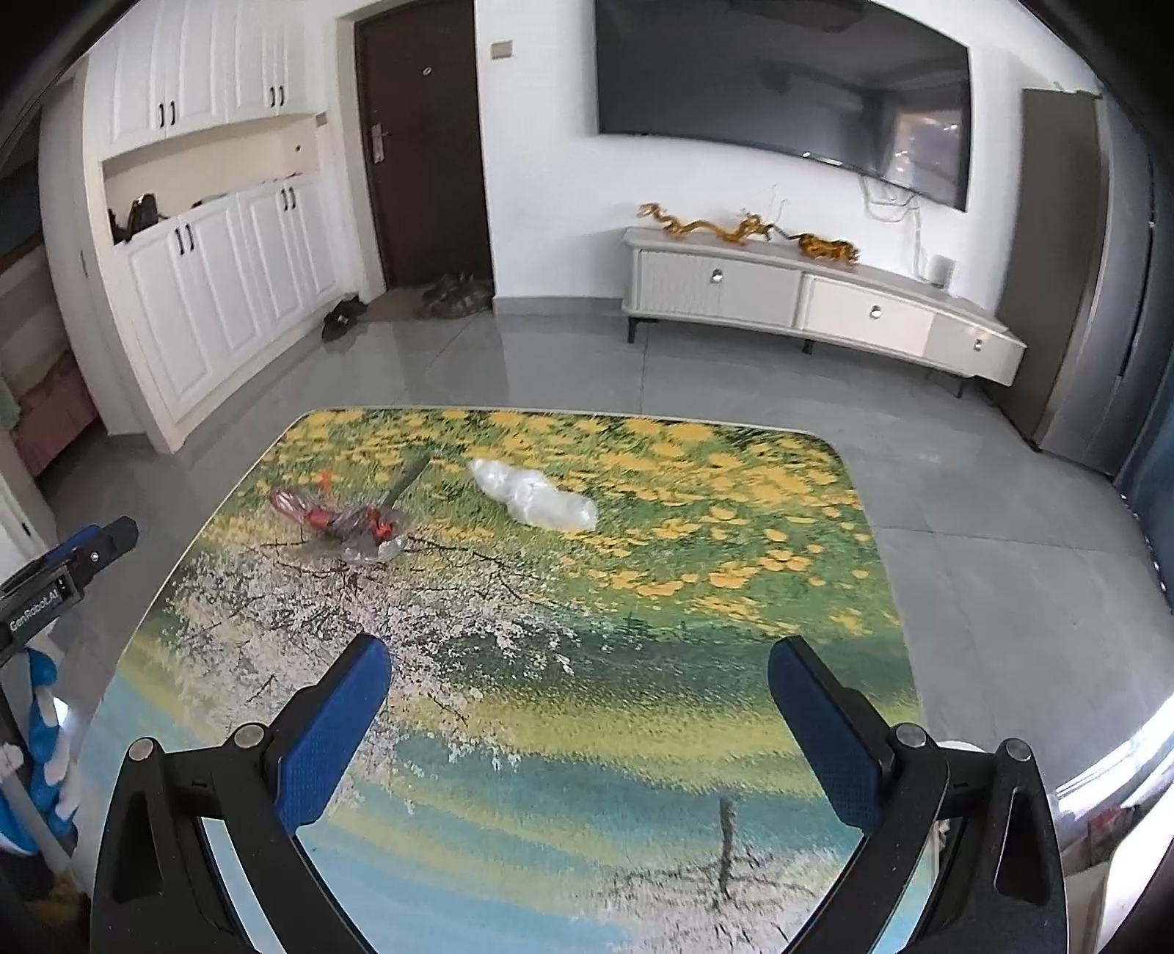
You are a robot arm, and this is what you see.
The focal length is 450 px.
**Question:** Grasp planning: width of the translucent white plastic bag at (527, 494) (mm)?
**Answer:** 37 mm

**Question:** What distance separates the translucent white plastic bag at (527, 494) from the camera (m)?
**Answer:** The depth is 0.304 m.

